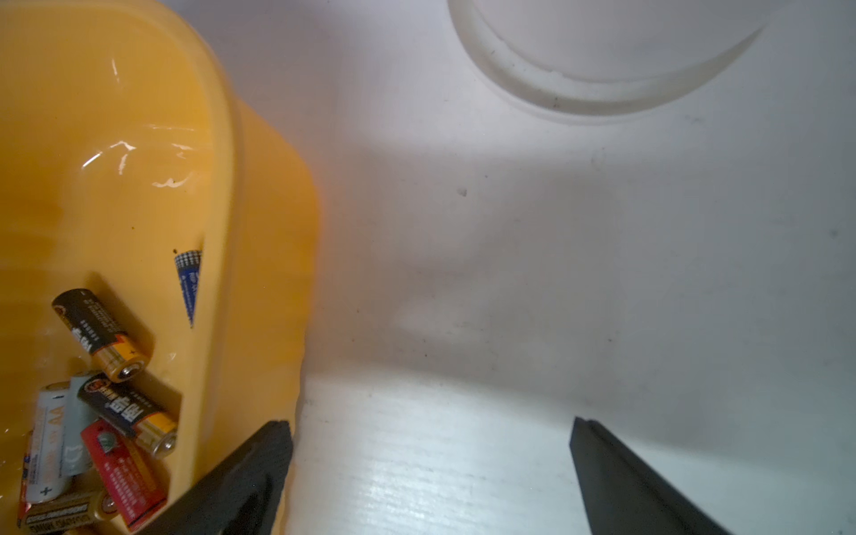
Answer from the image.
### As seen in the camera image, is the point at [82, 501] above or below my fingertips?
below

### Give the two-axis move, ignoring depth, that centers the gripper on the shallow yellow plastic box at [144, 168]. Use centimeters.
left: 14.1 cm and up: 6.2 cm

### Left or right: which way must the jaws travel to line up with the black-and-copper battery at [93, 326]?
left

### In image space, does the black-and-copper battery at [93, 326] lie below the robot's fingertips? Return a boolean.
false

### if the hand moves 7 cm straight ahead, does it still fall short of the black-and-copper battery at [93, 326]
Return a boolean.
false

